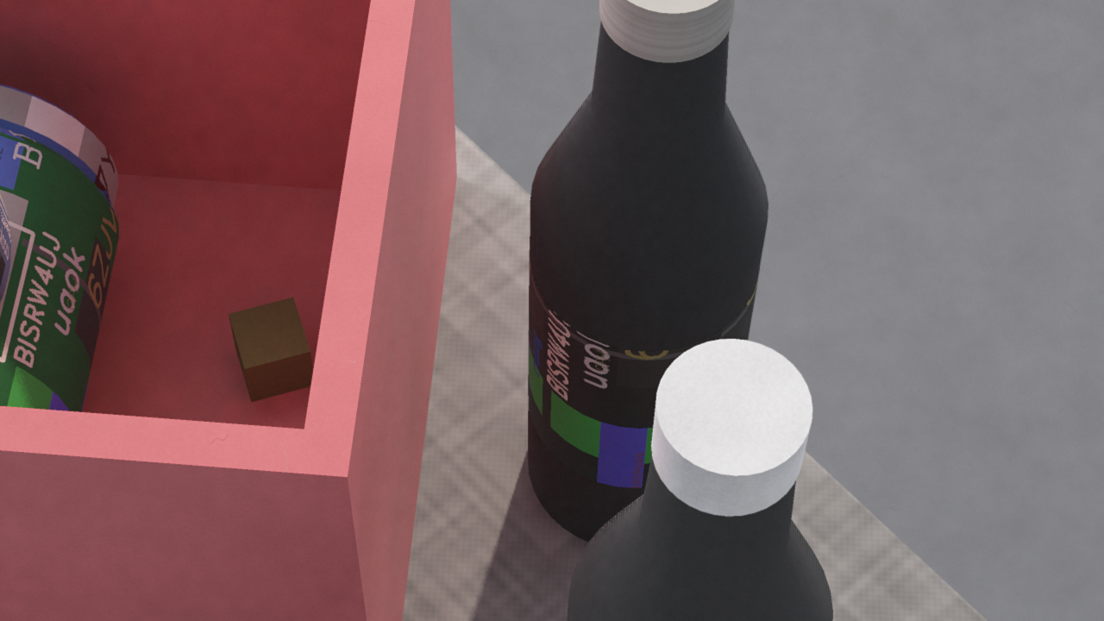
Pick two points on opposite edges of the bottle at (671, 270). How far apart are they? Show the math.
Actual span ~ 5.9 cm
Edges: (529, 269), (759, 272)
Span in pixels = sqrt((759 - 529)**2 + (272 - 269)**2) = 230 px
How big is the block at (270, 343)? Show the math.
Actual span ~ 2.8 cm
Edges: (261, 306), (284, 392)
Span in pixels = sqrt((284 - 261)**2 + (392 - 306)**2) = 89 px
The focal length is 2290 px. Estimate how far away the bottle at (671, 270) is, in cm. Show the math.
Depth = focal length * actual span / span in pixels = 2290 * 5.9 / 230 = 58.7 cm
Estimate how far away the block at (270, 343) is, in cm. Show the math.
Depth = focal length * actual span / span in pixels = 2290 * 2.8 / 89 = 72.0 cm
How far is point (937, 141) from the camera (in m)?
1.803
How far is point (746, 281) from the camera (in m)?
0.575
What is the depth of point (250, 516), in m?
0.517
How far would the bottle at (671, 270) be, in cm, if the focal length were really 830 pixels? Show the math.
Depth = focal length * actual span / span in pixels = 830 * 5.9 / 230 = 21.3 cm
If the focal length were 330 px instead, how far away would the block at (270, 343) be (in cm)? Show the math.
Depth = focal length * actual span / span in pixels = 330 * 2.8 / 89 = 10.4 cm
